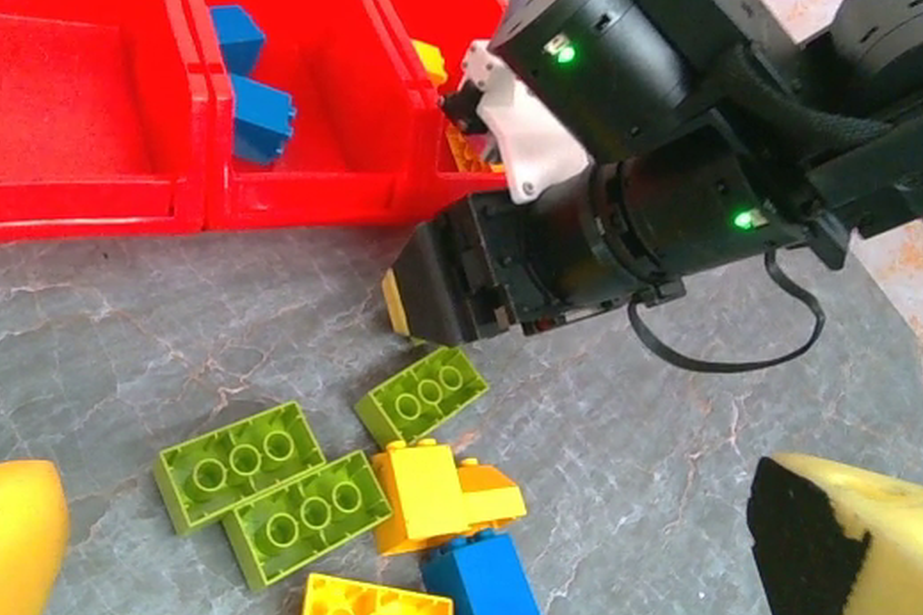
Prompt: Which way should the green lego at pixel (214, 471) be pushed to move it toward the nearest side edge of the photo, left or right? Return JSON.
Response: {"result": "left"}

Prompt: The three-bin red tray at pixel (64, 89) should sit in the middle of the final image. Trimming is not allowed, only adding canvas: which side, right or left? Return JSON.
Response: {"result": "left"}

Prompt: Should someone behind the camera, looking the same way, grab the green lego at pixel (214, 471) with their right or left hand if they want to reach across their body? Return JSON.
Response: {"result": "right"}

